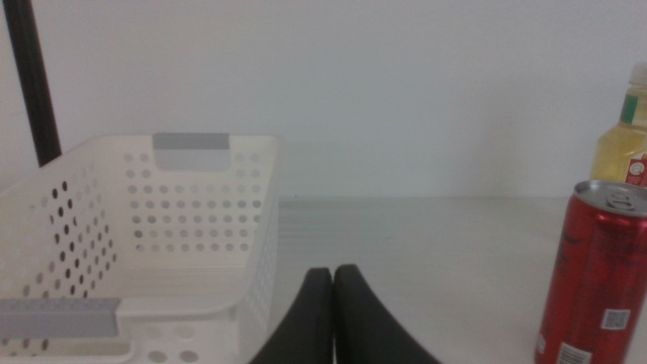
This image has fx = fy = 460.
To make the can near (598, 283) as far from the camera as the bottle near (621, 152), which way would the can near (598, 283) need to move, away from the camera or toward the camera? Answer in JSON. -> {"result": "away from the camera"}
If your eyes travel down the frame, which of the can near (598, 283) or the bottle near (621, 152) is the final one they meet? Answer in JSON. -> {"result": "the can"}
With columns numbered from the left edge, is the column shift that would bring the can near (598, 283) to the centre negative or positive? Answer in JSON. -> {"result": "negative"}
Was the camera aimed too far right to have the can near (598, 283) centred? Answer in JSON. -> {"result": "no"}
